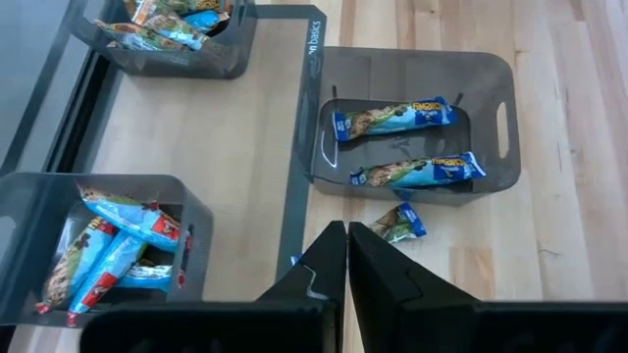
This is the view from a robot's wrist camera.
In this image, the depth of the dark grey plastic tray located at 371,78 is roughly 0.372 metres.
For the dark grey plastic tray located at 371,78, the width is 0.154 metres.
